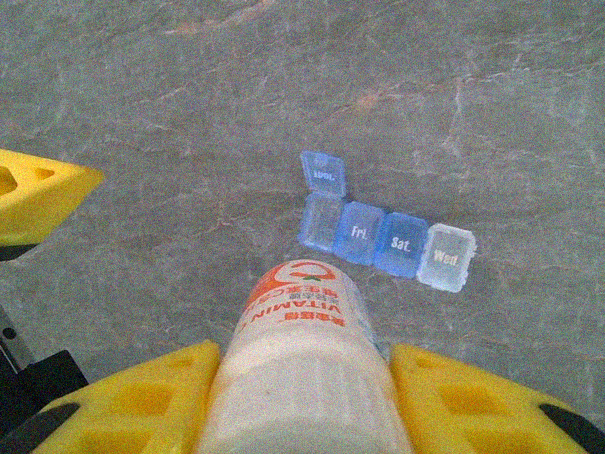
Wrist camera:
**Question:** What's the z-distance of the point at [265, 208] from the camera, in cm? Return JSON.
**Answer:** {"estimate_cm": 29.8}

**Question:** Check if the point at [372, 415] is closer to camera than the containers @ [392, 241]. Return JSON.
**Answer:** {"estimate": true}

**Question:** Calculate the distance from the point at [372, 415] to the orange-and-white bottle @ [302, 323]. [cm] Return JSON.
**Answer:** {"estimate_cm": 2.7}

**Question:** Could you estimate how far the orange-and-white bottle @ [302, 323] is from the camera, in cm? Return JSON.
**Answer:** {"estimate_cm": 8.5}

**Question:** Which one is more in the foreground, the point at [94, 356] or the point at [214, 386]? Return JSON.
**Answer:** {"estimate": "point at [214, 386]"}

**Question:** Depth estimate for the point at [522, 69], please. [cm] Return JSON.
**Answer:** {"estimate_cm": 22.6}

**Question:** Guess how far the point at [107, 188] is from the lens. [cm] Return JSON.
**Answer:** {"estimate_cm": 35.5}

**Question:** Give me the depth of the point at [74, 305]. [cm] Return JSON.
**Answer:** {"estimate_cm": 39.0}

